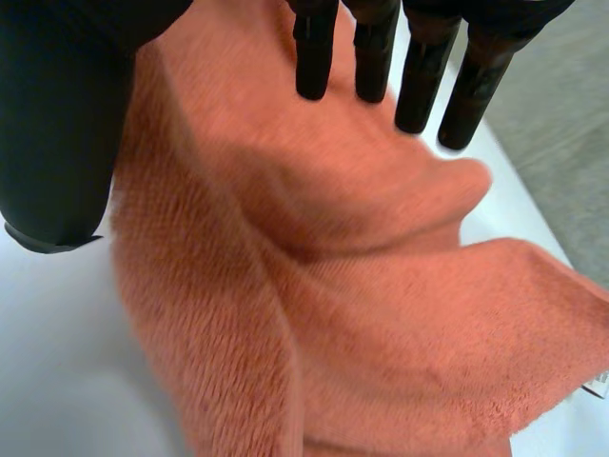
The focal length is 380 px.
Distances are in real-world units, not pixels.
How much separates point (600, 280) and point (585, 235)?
66 millimetres

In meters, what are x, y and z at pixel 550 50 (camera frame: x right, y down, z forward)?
(0.386, -0.270, 0.575)

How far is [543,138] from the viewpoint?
1.918 ft

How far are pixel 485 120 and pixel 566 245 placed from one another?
0.798ft

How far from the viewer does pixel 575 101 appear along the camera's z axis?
55.3 centimetres

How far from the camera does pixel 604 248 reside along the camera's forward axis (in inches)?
20.87

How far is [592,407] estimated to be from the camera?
356 millimetres

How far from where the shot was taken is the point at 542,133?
0.586 metres

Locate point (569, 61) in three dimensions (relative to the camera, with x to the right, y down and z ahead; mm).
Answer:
(403, -246, 557)

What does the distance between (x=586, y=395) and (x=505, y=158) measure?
379 mm

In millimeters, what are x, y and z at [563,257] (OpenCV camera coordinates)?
(391, 48, 553)

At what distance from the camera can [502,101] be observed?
62.8cm

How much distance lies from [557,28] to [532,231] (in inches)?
12.75

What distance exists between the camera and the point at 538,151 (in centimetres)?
59.1

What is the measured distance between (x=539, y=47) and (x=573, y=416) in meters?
0.538

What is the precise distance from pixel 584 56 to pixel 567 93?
0.172 ft

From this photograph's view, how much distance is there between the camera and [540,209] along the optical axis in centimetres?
58.8

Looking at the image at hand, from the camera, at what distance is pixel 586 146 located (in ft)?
1.782
